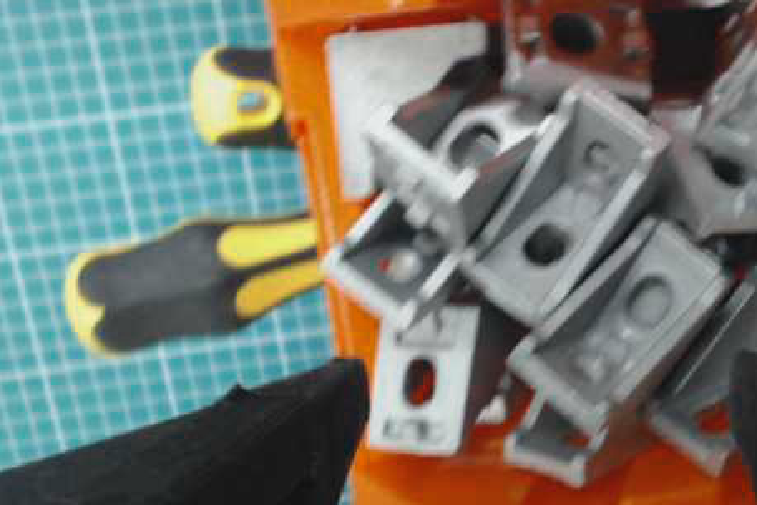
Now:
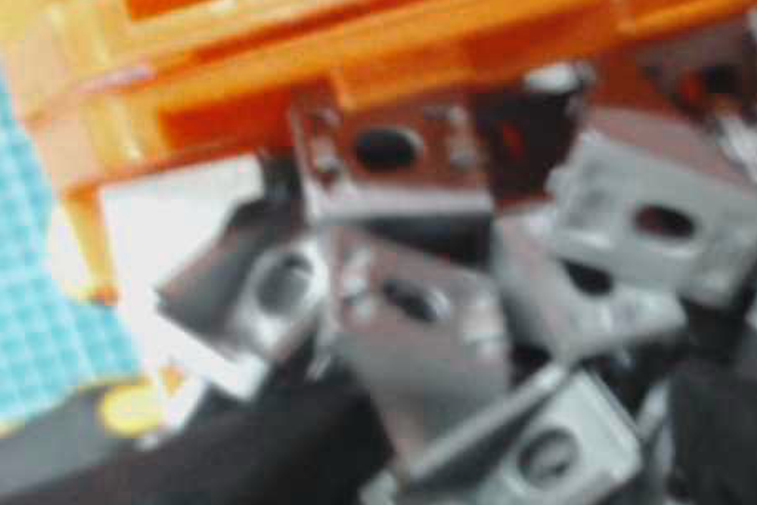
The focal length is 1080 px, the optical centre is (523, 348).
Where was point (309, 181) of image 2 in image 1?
[514, 53]
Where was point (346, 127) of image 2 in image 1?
[547, 10]
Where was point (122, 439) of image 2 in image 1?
[233, 270]
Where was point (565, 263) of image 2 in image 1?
[708, 155]
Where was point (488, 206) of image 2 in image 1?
[648, 97]
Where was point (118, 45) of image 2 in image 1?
out of view
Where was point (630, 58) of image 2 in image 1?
out of view
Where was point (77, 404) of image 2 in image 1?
[193, 229]
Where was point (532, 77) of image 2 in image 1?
out of view
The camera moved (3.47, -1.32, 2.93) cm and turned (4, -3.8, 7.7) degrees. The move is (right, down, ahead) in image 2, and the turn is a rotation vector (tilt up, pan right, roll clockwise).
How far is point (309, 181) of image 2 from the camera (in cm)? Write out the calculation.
Same point in image 1: (514, 53)
Lens distortion: small
Without the rotation = (514, 53) rotated by (-4, 3.8, -7.7) degrees = (551, 131)
Parallax in x = 551 - 309 = 242 px
Pixels from centre = 551 - 523 = 28 px
Depth = (focal length * move right - pixels from centre * move ahead) / parallax = (1080 * 3.47 - 28 * 2.93) / 242 = (3747.6 - 82.04) / 242 = 3665.56 / 242 = 15.1 cm
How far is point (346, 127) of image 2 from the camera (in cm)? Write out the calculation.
Same point in image 1: (547, 10)
Lens distortion: small
Without the rotation = (547, 10) rotated by (-4, 3.8, -7.7) degrees = (578, 85)
Parallax in x = 578 - 346 = 232 px
Pixels from centre = 578 - 523 = 55 px
Depth = (focal length * move right - pixels from centre * move ahead) / parallax = (1080 * 3.47 - 55 * 2.93) / 232 = (3747.6 - 161.15) / 232 = 3586.45 / 232 = 15.5 cm
